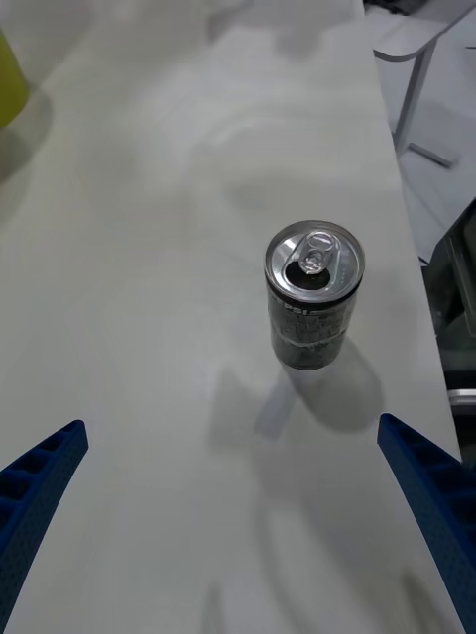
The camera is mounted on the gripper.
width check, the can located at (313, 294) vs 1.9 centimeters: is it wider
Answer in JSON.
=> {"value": true}
